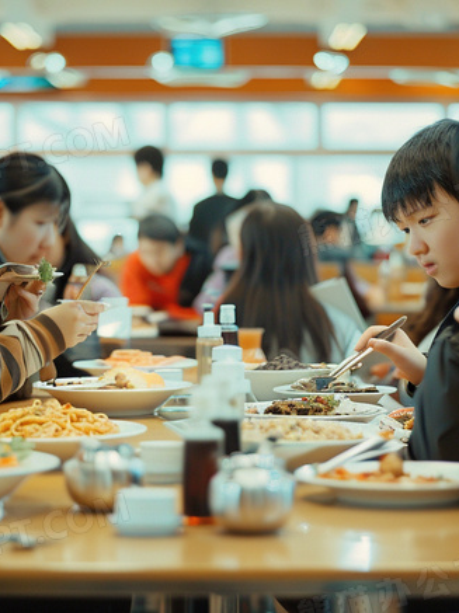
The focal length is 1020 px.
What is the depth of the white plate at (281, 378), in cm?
251.6
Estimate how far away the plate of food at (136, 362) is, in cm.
310.4
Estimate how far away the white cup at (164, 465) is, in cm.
142.7
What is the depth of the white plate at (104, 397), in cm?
228.9
